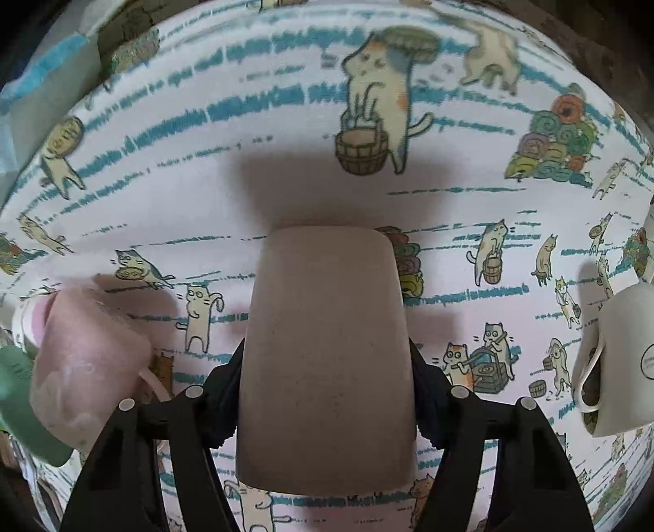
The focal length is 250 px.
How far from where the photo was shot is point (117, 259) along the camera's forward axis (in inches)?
4.71

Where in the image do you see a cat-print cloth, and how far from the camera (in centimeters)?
[266, 164], 8.2 centimeters

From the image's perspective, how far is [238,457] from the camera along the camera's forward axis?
0.07 metres

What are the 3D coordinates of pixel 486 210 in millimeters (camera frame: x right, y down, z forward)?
(90, -37, 118)

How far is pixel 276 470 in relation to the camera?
0.06 m

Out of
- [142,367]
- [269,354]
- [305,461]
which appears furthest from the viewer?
[142,367]

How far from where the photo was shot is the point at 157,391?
0.398 feet

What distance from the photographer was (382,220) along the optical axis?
0.387 feet

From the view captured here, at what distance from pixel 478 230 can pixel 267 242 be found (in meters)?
0.12

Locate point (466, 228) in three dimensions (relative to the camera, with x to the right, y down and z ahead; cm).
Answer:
(8.4, -2.8, 13.3)

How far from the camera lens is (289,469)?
0.199 ft

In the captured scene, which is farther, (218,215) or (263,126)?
(218,215)

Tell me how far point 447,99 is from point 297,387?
0.354 ft

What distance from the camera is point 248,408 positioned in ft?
0.24

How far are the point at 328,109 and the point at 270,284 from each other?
0.223ft

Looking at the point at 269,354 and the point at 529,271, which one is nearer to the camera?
the point at 269,354

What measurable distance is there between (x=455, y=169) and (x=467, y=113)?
1.11 inches

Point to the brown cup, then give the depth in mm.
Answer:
(327, 360), 81 mm

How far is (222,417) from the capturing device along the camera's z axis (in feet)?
0.23
